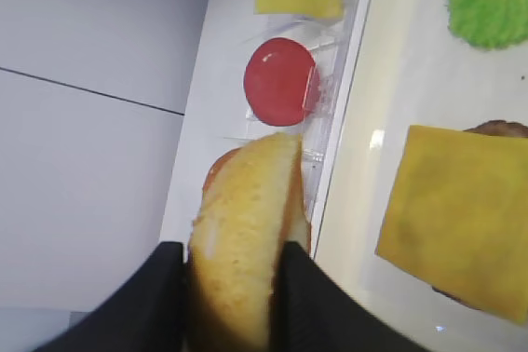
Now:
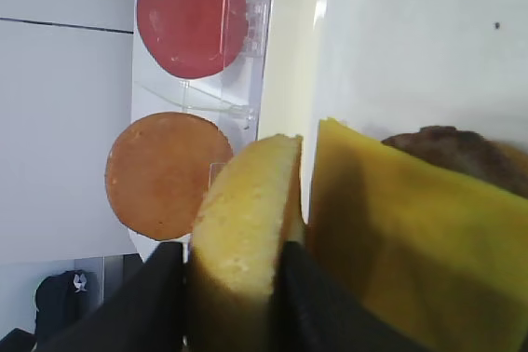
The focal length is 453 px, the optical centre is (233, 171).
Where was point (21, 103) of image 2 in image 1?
[78, 160]
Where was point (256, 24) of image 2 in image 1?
[327, 93]
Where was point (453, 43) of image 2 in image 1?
[493, 91]
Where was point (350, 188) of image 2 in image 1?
[434, 164]
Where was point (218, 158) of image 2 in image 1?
hidden
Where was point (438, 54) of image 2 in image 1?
[482, 98]
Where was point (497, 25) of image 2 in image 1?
[523, 77]
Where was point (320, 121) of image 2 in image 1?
[411, 128]
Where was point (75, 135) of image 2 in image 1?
[118, 193]
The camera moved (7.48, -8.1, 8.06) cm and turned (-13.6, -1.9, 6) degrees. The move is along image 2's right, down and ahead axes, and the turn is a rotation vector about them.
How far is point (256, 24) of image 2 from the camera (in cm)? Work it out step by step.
Same point in image 1: (327, 93)
Lens distortion: small
Without the rotation = (327, 93) rotated by (13.6, 1.9, -6) degrees = (335, -37)
Disparity in x = 335 - 256 = 79 px
Pixels from centre = 335 - 233 = 102 px
Depth = (focal length · move right - pixels from centre · move ahead) / disparity = (453 · 7.48 - 102 · 8.06) / 79 = (3388.44 - 822.12) / 79 = 2566.32 / 79 = 32.5 cm
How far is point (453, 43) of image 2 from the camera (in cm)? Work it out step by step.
Same point in image 1: (493, 91)
Lens distortion: small
Without the rotation = (493, 91) rotated by (13.6, 1.9, -6) degrees = (519, -62)
Disparity in y = -62 - 43 = -105 px
Pixels from centre = -62 - 171 = -233 px
Depth = (focal length · move down - pixels from centre · move ahead) / disparity = (453 · (-8.1) - (-233) · 8.06) / (-105) = (-3669.3 - (-1877.98)) / (-105) = -1791.32 / (-105) = 17.1 cm
